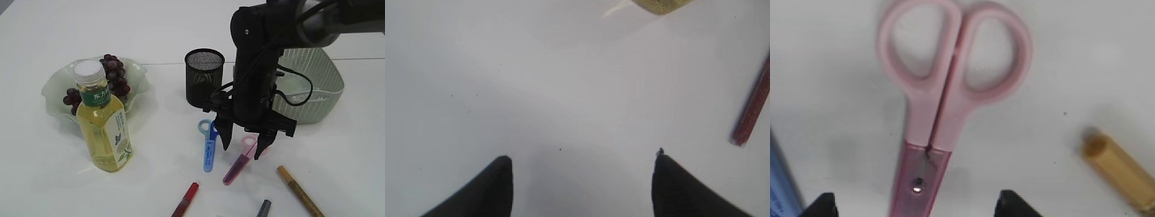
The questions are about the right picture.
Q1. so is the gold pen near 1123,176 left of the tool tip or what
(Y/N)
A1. N

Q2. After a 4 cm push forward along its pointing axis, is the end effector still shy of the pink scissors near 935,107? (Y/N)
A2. N

